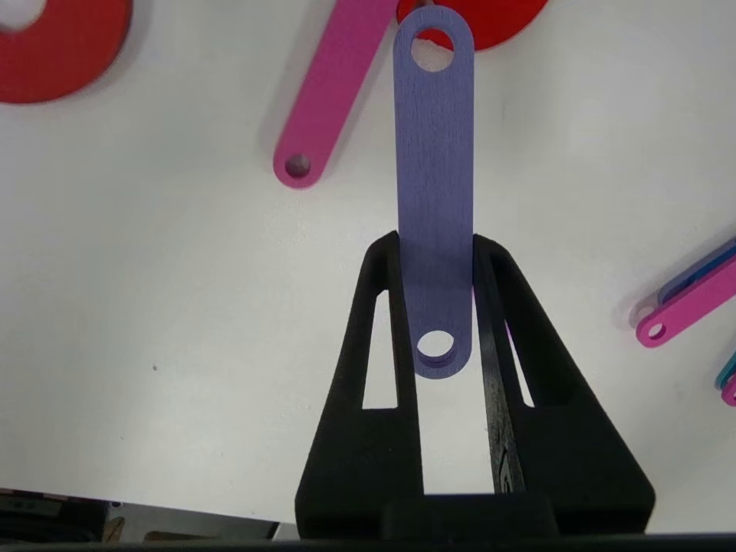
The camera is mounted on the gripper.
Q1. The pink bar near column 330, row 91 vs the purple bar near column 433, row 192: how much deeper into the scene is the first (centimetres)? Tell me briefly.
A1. Depth difference is 5.1 centimeters.

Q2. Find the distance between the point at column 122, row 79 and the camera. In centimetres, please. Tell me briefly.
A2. The point at column 122, row 79 sits about 16.4 centimeters away.

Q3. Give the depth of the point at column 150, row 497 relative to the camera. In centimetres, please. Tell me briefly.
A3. Depth: 24.8 centimeters.

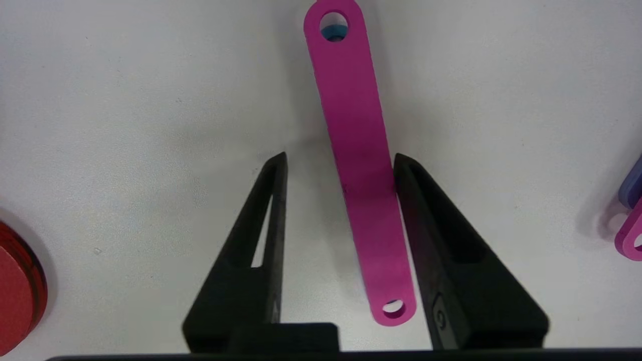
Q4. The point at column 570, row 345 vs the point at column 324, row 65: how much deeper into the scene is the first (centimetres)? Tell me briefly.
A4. Depth difference is 5.6 centimeters.

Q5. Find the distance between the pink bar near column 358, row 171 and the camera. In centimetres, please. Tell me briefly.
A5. The pink bar near column 358, row 171 sits about 11.4 centimeters away.

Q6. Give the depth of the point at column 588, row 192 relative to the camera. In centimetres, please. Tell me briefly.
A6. Depth: 14.0 centimeters.

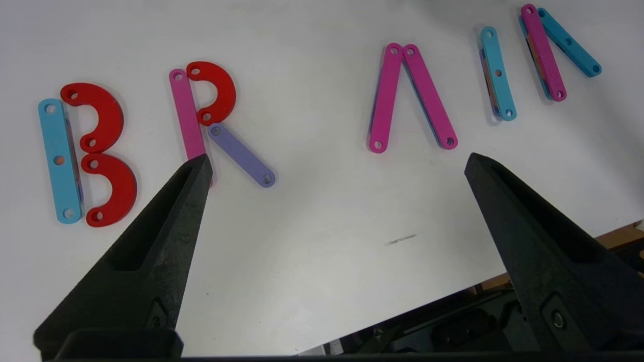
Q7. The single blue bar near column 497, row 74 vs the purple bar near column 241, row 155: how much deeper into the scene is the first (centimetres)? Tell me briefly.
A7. Depth difference is 6.5 centimeters.

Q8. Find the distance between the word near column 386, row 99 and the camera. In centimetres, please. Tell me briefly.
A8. The word near column 386, row 99 sits about 36.6 centimeters away.

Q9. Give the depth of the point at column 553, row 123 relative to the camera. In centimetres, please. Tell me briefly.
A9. Depth: 41.4 centimeters.

